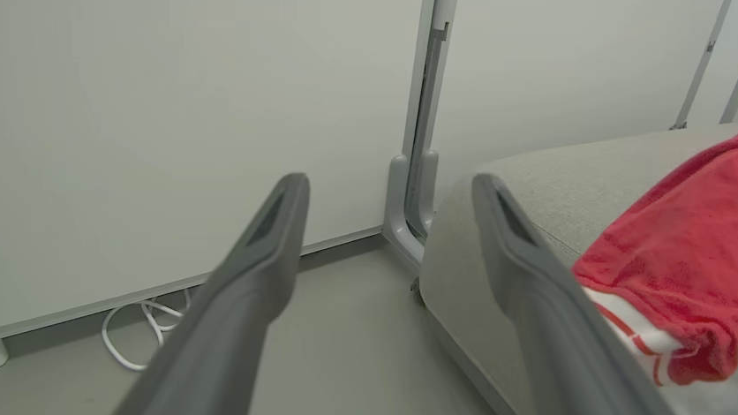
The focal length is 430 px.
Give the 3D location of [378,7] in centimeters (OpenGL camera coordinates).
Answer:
(1.5, 32.6, -67.1)

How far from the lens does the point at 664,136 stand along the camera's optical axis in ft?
2.480

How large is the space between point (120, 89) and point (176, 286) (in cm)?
34.2

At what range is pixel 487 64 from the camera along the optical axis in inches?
33.12

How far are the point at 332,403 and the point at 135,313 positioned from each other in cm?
38.1

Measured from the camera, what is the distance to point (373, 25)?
0.683 meters

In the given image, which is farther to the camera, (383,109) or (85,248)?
(383,109)

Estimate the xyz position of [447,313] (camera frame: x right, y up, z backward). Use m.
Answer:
(0.113, -0.150, -0.630)

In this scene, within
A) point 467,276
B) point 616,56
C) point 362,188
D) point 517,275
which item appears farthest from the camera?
point 616,56

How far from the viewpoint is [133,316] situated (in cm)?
78.3

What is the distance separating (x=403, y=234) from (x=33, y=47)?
665 mm

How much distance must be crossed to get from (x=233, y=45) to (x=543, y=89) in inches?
27.47

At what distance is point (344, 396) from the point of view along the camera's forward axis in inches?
26.83

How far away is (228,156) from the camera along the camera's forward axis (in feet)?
2.233

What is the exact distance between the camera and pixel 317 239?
0.855 metres

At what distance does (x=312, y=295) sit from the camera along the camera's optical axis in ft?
2.794

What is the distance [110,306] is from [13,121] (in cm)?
31.8

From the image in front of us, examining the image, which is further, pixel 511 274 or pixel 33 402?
pixel 33 402

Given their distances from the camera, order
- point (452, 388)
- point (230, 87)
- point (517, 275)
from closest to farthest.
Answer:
point (517, 275) → point (230, 87) → point (452, 388)

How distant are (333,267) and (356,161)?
0.794 ft

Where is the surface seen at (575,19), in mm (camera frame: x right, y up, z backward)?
(461, 418, -886)

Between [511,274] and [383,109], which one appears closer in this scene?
[511,274]

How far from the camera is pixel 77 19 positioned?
502 millimetres
